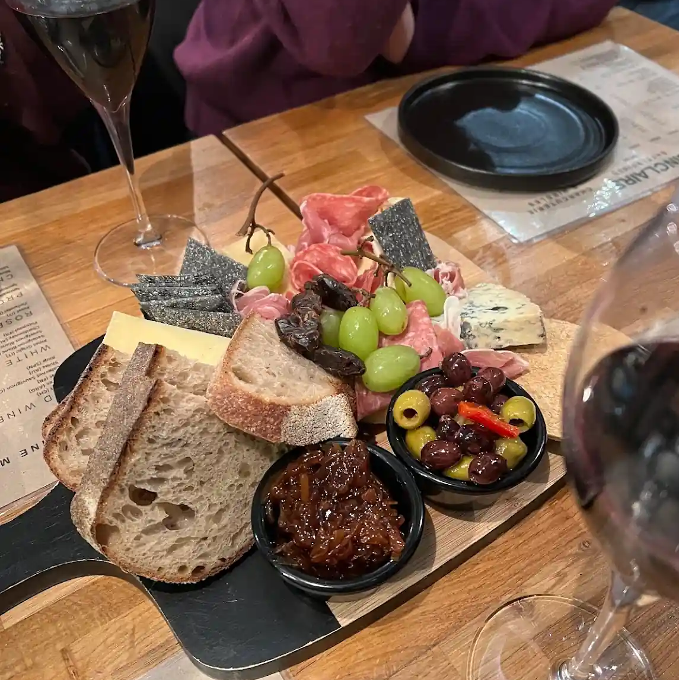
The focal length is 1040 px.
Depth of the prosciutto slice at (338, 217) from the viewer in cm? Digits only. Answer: 65.2
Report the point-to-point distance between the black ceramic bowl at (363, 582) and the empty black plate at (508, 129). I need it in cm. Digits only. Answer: 42.9
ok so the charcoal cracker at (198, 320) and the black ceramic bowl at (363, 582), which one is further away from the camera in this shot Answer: charcoal cracker
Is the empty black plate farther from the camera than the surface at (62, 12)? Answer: Yes.
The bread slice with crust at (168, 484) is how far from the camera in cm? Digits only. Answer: 51.5
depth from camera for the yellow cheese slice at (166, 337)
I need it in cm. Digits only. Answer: 56.3
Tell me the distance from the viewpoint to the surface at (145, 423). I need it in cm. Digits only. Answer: 50.7
